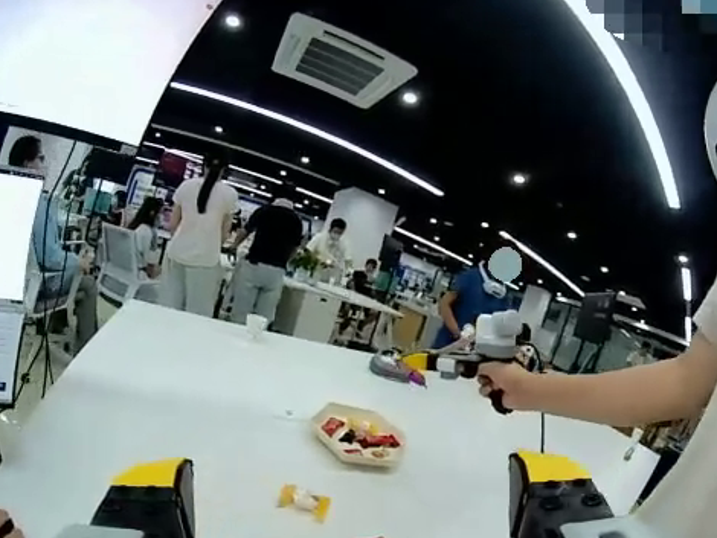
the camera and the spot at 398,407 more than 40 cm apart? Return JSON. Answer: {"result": true}
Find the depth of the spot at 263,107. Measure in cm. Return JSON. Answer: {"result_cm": 346.8}
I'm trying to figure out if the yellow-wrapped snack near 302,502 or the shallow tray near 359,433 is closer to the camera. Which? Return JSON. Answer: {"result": "yellow-wrapped snack"}
